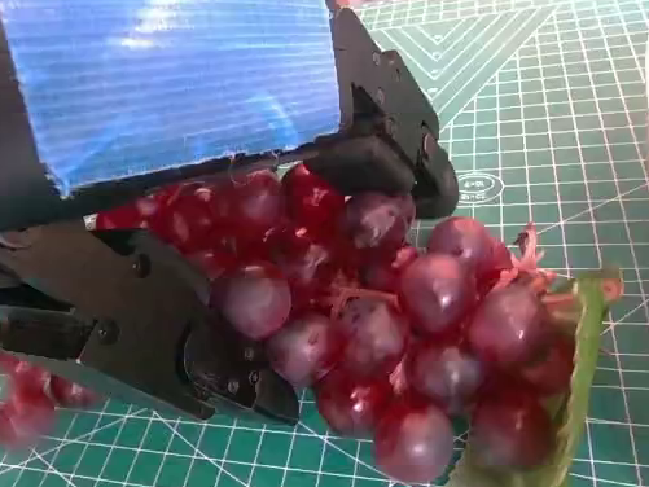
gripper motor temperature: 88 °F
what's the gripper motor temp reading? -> 88 °F
Is the separation between the spot at pixel x=404, y=57 and the camera under 100 millimeters? (yes/no) -> No
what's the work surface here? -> It's a green mat printed with a white grid.
Between the dark red grapes located at x=378, y=316 and the spot at pixel x=557, y=258, which is further from where the shot was taken? -> The spot at pixel x=557, y=258.
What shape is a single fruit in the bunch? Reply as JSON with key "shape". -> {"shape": "round"}
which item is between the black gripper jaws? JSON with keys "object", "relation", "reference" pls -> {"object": "bunch of grapes", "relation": "between", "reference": "black gripper jaws"}
